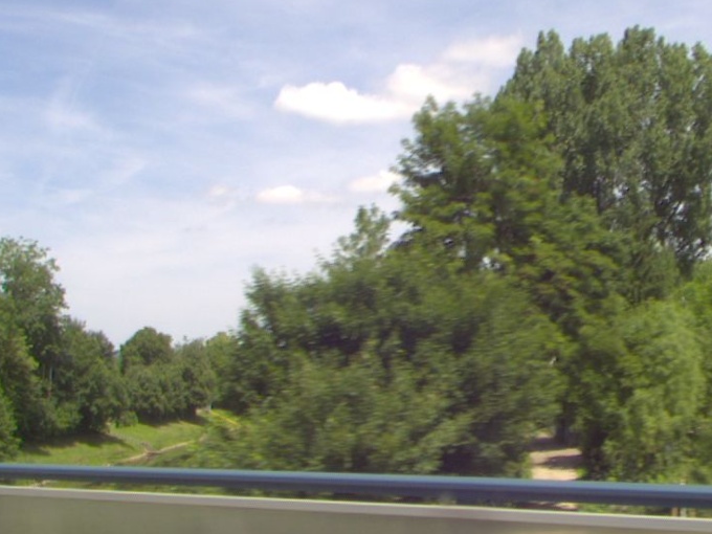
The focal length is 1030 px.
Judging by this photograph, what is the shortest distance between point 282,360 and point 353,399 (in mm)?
3963

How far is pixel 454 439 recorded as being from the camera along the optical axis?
22.9 m

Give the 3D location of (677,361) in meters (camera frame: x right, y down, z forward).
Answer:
(12.70, 3.54, 39.79)

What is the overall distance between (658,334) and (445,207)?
1024 centimetres

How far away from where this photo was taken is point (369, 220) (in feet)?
137

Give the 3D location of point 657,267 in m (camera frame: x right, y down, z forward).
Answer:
(19.17, -0.01, 64.97)

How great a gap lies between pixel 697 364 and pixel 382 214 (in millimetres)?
14564

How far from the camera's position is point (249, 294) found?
29.1 meters

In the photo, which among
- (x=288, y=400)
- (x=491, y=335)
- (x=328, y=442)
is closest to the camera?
(x=328, y=442)

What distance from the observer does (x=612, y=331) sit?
39.6 meters

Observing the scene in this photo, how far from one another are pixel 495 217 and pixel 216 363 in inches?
687

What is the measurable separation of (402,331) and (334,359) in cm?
405

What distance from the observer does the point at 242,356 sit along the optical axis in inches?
1054

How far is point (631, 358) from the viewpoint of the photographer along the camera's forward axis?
39596 mm

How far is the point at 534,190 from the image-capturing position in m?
41.3

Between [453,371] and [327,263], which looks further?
[327,263]

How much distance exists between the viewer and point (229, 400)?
2798 cm

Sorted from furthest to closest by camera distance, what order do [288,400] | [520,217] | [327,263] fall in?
[520,217] > [327,263] > [288,400]

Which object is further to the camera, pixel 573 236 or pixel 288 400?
pixel 573 236

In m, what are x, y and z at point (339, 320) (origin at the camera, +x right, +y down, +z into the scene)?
(-0.37, 1.28, 25.54)

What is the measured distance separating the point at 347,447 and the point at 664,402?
909 inches

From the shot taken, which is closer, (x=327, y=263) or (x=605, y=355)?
(x=327, y=263)

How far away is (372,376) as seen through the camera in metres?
23.9
